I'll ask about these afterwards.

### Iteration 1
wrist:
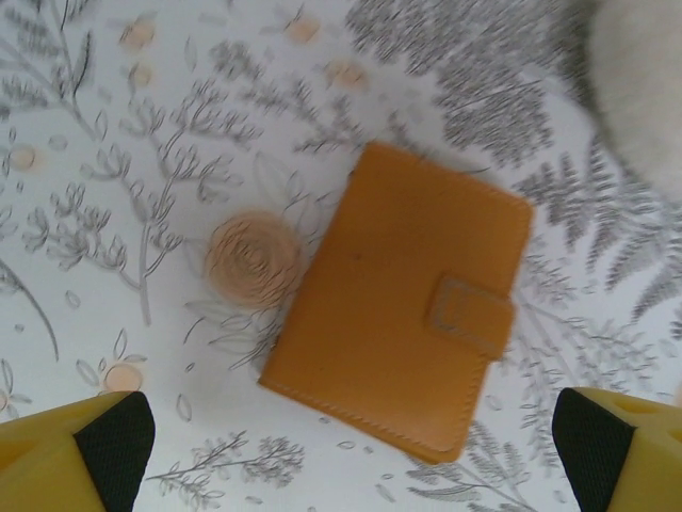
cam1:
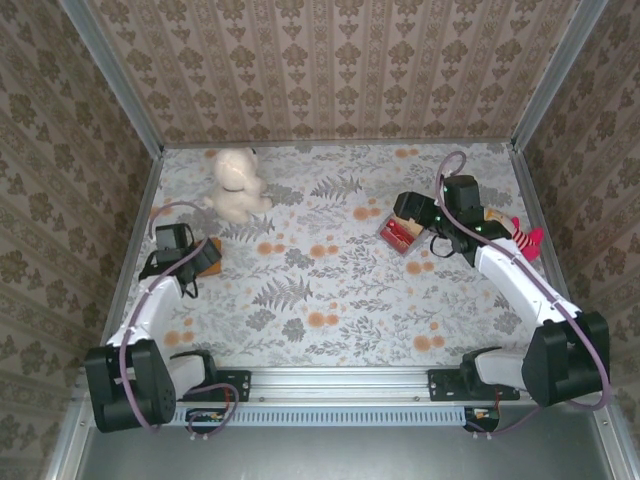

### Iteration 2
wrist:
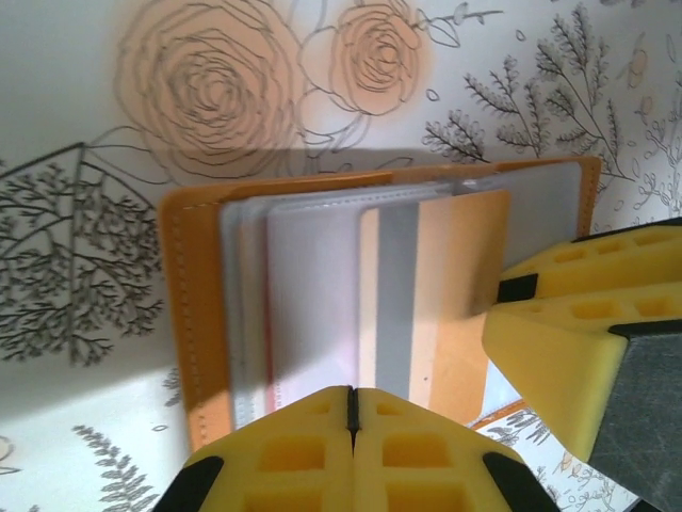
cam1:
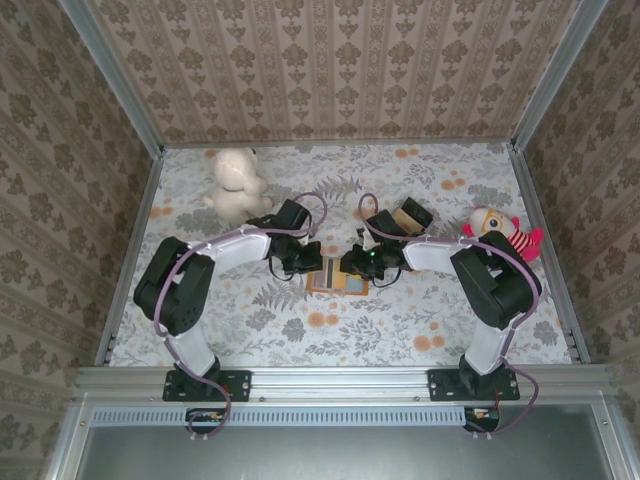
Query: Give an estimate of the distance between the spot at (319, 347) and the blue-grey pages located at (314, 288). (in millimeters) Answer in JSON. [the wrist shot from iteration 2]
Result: {"result_mm": 17}
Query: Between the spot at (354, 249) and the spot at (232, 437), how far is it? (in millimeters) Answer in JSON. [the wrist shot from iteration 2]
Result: {"result_mm": 53}
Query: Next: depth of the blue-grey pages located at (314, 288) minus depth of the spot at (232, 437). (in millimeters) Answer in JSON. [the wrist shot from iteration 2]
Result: {"result_mm": 34}
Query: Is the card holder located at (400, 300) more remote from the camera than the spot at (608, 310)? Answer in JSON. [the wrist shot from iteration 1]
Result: {"result": false}
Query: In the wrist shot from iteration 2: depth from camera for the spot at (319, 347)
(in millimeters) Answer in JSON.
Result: {"result_mm": 108}
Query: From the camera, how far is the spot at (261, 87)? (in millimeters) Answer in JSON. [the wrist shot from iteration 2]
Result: {"result_mm": 93}
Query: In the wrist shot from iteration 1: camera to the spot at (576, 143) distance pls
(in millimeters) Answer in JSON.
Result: {"result_mm": 198}
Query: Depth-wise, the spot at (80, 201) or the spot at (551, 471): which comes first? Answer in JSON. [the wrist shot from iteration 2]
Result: {"result": "spot at (80, 201)"}
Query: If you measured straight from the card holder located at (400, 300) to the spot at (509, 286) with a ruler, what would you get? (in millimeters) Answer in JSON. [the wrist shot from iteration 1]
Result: {"result_mm": 42}
